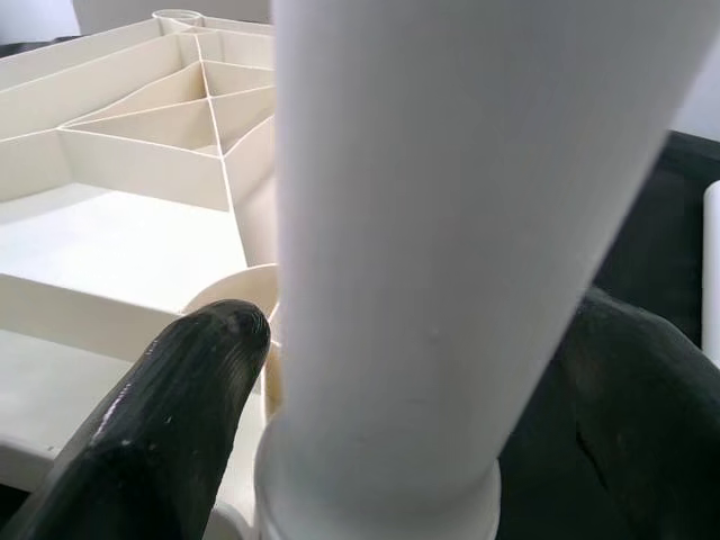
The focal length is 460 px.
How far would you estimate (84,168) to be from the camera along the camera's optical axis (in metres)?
0.244

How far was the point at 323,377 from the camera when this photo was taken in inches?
2.37

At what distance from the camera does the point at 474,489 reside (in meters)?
0.075

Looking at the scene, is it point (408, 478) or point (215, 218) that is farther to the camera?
point (215, 218)

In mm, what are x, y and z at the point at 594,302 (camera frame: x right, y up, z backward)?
(41, -7, -78)

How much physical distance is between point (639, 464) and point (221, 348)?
0.213 ft

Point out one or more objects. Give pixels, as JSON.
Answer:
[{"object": "leg", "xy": [416, 225]}]

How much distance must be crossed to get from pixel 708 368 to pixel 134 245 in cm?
21.5

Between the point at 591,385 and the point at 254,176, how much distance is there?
22.6 cm

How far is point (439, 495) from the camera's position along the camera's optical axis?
68 millimetres

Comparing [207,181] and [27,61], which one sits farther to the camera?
[27,61]

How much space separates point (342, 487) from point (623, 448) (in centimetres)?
4.2

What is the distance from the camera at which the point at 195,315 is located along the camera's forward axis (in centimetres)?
7.9

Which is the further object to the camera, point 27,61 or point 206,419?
point 27,61

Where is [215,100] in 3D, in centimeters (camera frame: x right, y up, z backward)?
(-10.1, 11.3, -31.8)

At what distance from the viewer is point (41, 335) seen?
16.4 centimetres

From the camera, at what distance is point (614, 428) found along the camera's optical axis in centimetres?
6.9

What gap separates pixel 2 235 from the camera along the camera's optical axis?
0.202 metres
